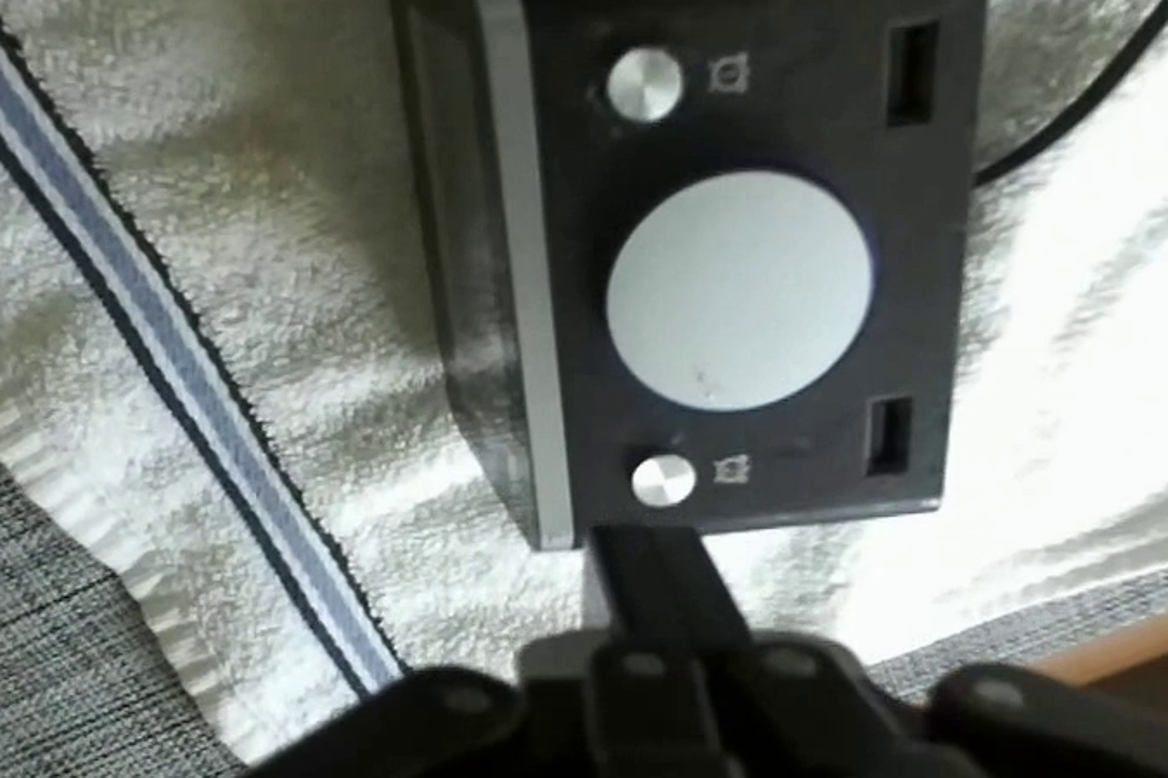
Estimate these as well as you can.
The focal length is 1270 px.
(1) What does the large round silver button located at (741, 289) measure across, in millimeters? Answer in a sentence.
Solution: To fit around the large round silver button located at (741, 289), the fingers should spread 39 millimeters.
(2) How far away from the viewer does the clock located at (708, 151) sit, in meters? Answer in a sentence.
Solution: The range from the camera to the clock located at (708, 151) is 0.178 meters.
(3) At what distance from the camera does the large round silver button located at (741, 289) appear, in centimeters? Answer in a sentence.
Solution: The distance from the camera to the large round silver button located at (741, 289) is 18.6 centimeters.
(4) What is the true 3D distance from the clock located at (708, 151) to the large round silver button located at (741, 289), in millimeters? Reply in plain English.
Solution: Straight-line distance, the clock located at (708, 151) to the large round silver button located at (741, 289): 21 millimeters.
